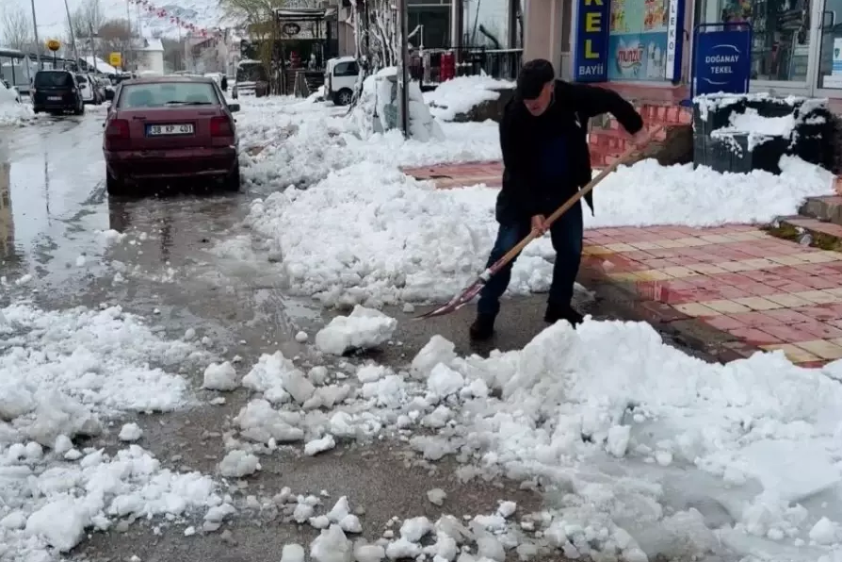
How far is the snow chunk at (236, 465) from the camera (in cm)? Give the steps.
Edge pixels: (217, 466), (261, 466)
True size: about 17.5 cm
Size in pixels = 261 - 217 = 44 px
Focal length: about 920 px
Distance = focal length * true size / size in pixels = 920 * 17.5 / 44 = 365.9 cm
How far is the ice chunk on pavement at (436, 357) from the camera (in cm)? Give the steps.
Edge pixels: (414, 375), (449, 340)
True size: about 25.0 cm
Size in pixels = sqrt((449 - 414)^2 + (375 - 340)^2) = 49 px
Distance = focal length * true size / size in pixels = 920 * 25.0 / 49 = 469.4 cm
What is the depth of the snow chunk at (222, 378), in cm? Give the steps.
Edge pixels: (202, 378), (238, 378)
True size: about 17.9 cm
Size in pixels = 238 - 202 = 36 px
Distance = focal length * true size / size in pixels = 920 * 17.9 / 36 = 457.4 cm
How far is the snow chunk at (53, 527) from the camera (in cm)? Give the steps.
Edge pixels: (32, 513), (79, 543)
True size: about 19.3 cm
Size in pixels = sqrt((79 - 32)^2 + (543 - 513)^2) = 56 px
Distance = focal length * true size / size in pixels = 920 * 19.3 / 56 = 317.1 cm
